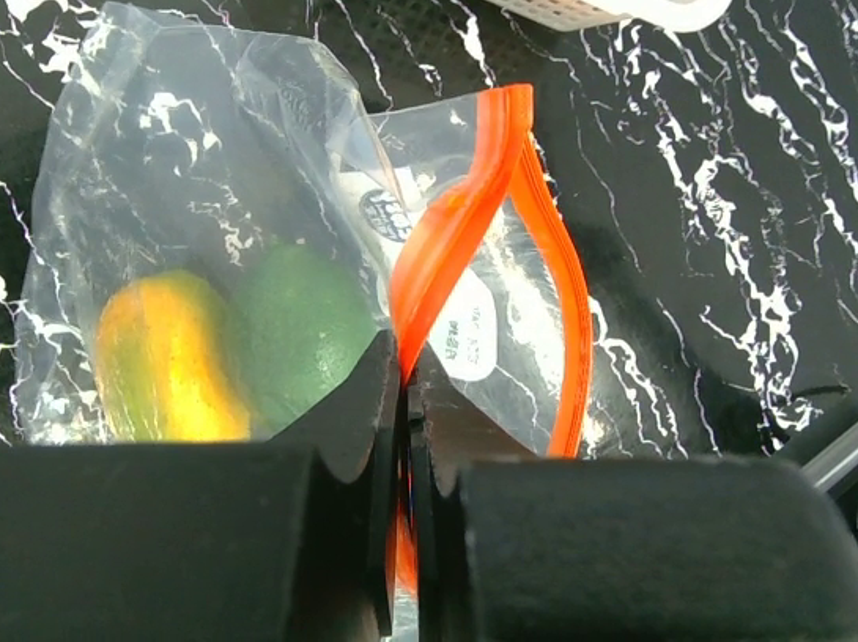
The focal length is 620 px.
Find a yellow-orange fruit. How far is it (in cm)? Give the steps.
Location: (162, 354)
Endpoints: (96, 382), (227, 351)
Size in the image = √((227 − 96)² + (382 − 351)²) = 135 px
Physical size ≈ 6.8 cm
Depth = focal length × physical size / size in the image = 620 × 6.8 / 135 = 31.2 cm
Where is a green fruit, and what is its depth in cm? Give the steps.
Location: (298, 331)
Endpoints: (241, 368), (351, 277)
Size in the image = √((351 − 241)² + (368 − 277)²) = 143 px
Physical size ≈ 7.8 cm
Depth = focal length × physical size / size in the image = 620 × 7.8 / 143 = 33.8 cm
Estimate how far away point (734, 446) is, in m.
0.438
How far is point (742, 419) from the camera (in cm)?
44.1
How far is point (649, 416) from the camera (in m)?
0.416
